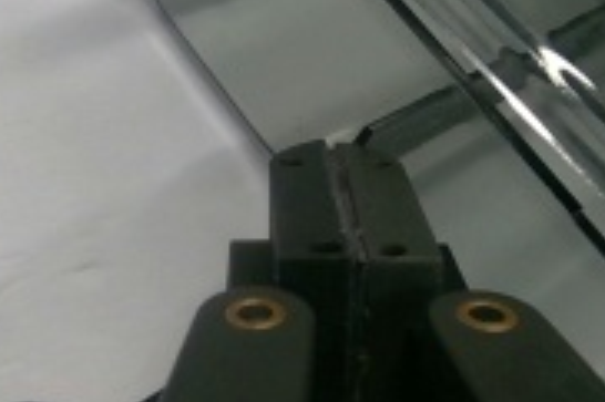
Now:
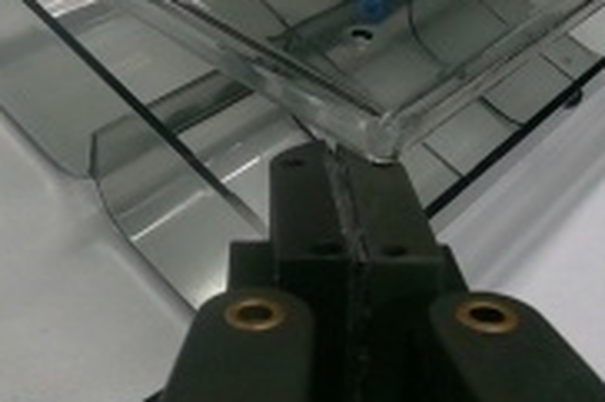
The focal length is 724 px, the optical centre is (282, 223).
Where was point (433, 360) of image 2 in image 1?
on the gripper
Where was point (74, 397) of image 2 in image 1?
hidden
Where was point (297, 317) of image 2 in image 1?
on the gripper
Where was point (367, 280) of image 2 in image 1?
on the gripper
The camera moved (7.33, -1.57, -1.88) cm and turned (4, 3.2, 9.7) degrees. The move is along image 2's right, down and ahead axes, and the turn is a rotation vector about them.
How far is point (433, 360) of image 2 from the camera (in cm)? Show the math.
Match in image 1: it moves with the camera, so can't triangulate
Depth ≈ 7.5 cm
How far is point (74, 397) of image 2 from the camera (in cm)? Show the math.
Match in image 1: hidden, so can't triangulate
Depth ≈ 14.5 cm
